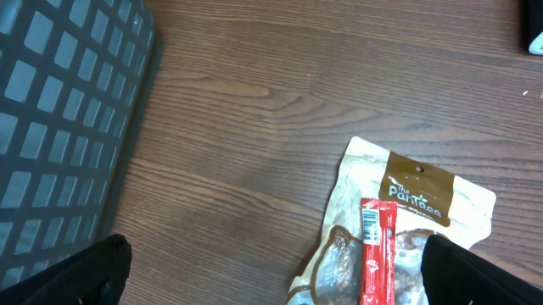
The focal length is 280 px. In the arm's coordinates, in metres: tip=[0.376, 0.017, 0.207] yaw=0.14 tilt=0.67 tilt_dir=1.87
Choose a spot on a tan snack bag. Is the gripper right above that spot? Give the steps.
Tan snack bag: at (445, 206)
Going straight down, the gripper lands at: (295, 224)
Offset right in the picture ≈ 0.150 m
Offset up in the picture ≈ 0.020 m
Picture right, in the arm's axes = (cos(yaw), sin(yaw)) = (cos(0.14), sin(0.14)) = (0.990, 0.140)
Picture up, in the arm's axes = (-sin(yaw), cos(yaw)) = (-0.140, 0.990)
Move = offset right × picture right + offset up × picture up = 0.150 × (0.990, 0.140) + 0.020 × (-0.140, 0.990) = (0.146, 0.041) m
Target = tip + move = (0.376, 0.017) + (0.146, 0.041) = (0.522, 0.058) m
Length of the move = √(0.146² + 0.041²) = 0.152 m
Lined up (within 0.02 m)? 0.152 ≥ 0.02, so no
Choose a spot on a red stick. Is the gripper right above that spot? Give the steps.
Red stick: at (379, 211)
Going straight down, the gripper lands at: (295, 224)
Offset right in the picture ≈ 0.082 m
Offset up in the picture ≈ 0.015 m
Picture right, in the arm's axes = (cos(yaw), sin(yaw)) = (cos(0.14), sin(0.14)) = (0.990, 0.140)
Picture up, in the arm's axes = (-sin(yaw), cos(yaw)) = (-0.140, 0.990)
Move = offset right × picture right + offset up × picture up = 0.082 × (0.990, 0.140) + 0.015 × (-0.140, 0.990) = (0.079, 0.026) m
Target = tip + move = (0.376, 0.017) + (0.079, 0.026) = (0.455, 0.043) m
Length of the move = √(0.079² + 0.026²) = 0.083 m
Lined up (within 0.02 m)? 0.083 ≥ 0.02, so no
